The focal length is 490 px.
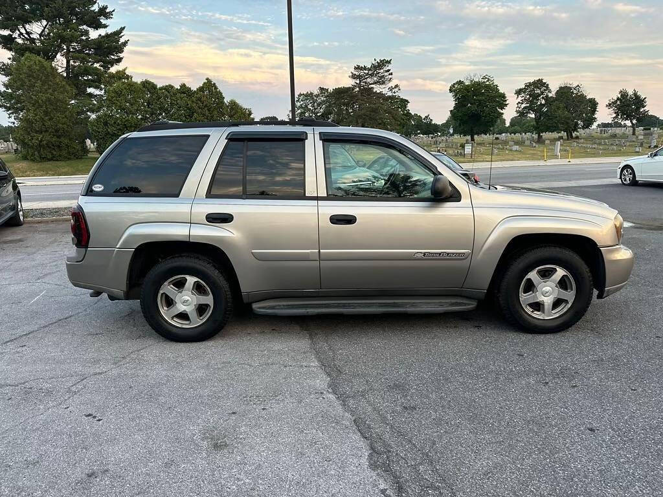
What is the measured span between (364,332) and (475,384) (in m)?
1.20

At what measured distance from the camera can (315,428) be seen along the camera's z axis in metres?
2.88

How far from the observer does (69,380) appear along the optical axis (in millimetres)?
3531

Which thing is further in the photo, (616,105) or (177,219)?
(616,105)

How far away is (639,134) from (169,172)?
66.5m

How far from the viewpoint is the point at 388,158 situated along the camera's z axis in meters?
4.19

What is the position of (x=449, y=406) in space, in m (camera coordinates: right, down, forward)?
(0.75, 1.01, 3.10)

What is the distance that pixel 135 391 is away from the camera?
10.9 feet

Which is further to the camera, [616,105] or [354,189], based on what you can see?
[616,105]

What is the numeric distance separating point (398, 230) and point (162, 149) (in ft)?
7.00

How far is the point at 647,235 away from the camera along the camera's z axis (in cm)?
800

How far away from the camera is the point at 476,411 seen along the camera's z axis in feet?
9.95

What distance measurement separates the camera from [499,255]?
4070 mm

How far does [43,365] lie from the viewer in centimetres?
377

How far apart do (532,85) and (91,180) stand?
6633 cm

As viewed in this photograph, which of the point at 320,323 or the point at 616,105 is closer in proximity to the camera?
the point at 320,323

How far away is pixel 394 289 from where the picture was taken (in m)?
4.16

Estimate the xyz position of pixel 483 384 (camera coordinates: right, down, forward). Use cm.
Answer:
(106, 94, 338)

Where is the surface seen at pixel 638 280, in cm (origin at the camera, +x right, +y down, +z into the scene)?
(361, 38, 570)

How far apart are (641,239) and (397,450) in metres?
6.89

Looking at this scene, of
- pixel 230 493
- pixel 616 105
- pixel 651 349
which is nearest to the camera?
pixel 230 493

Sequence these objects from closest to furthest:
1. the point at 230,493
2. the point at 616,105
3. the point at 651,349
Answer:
1. the point at 230,493
2. the point at 651,349
3. the point at 616,105

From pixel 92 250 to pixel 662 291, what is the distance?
227 inches
